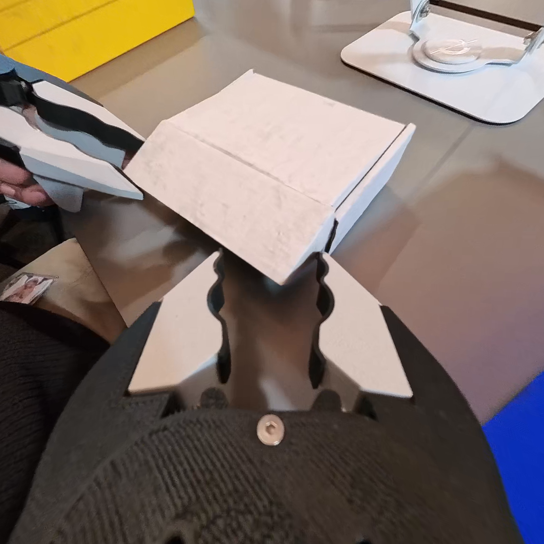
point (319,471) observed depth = 4.4 centimetres
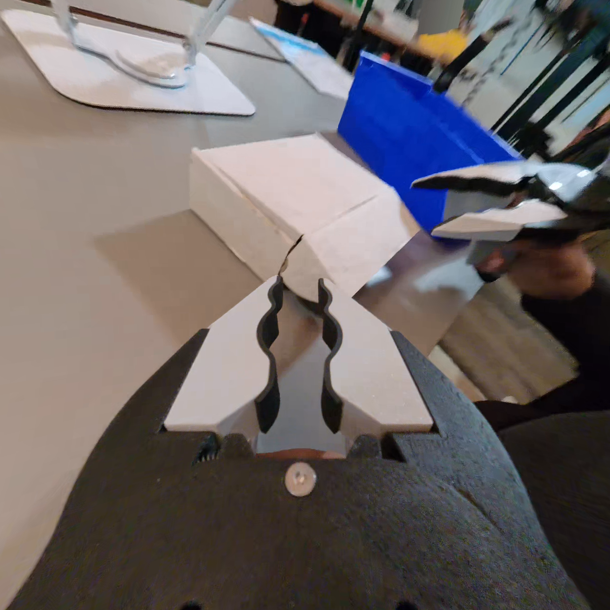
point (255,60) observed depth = 48.1 centimetres
